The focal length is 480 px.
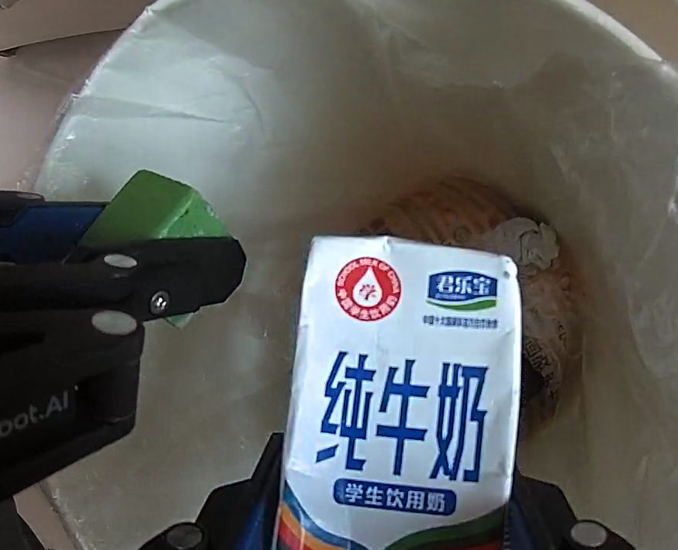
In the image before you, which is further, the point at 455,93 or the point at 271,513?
the point at 455,93

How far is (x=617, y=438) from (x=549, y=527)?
0.394 feet

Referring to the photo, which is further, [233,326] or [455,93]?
[233,326]

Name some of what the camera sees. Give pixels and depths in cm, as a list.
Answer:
- white milk carton [398,444]: 8.8 cm
- bin [662,196]: 8.0 cm

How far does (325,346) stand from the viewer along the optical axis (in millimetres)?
97

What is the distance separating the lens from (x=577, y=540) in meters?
0.063

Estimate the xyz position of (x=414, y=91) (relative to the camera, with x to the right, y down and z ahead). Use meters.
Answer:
(0.028, -0.072, 0.174)

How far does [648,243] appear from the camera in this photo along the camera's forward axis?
8.9 centimetres

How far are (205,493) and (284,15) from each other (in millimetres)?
200

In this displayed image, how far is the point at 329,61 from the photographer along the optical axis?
0.168 meters

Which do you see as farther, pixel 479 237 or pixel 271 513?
pixel 479 237

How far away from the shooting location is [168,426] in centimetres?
20.5

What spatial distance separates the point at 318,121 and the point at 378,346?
154mm

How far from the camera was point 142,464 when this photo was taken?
7.21 inches

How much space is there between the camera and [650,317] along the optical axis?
0.306 feet

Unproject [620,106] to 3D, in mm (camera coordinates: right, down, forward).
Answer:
(58, -38, 84)

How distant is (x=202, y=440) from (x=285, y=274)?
123 millimetres

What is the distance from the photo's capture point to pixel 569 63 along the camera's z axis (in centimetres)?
9.2
